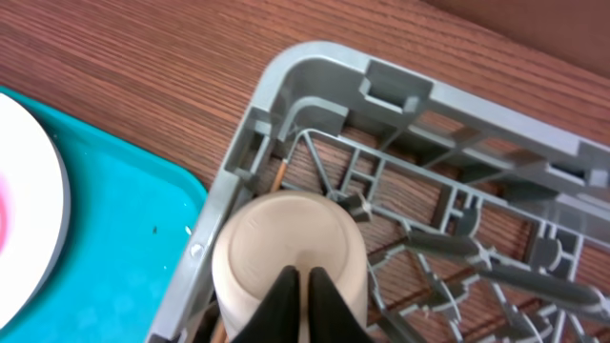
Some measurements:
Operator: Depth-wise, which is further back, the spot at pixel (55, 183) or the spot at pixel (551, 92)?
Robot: the spot at pixel (551, 92)
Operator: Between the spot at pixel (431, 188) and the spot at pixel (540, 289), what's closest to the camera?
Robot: the spot at pixel (540, 289)
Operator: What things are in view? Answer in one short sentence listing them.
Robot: A grey dish rack, a pale beige rounded object, part of a white round dish, a teal surface, a brown wood-grain surface and dark gripper tips are in view.
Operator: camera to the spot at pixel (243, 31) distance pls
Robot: 24.6 centimeters
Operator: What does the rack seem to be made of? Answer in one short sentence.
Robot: The rack seems to be made of grey plastic.
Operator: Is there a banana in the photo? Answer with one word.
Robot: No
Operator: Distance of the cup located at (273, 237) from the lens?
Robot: 11.1 centimeters
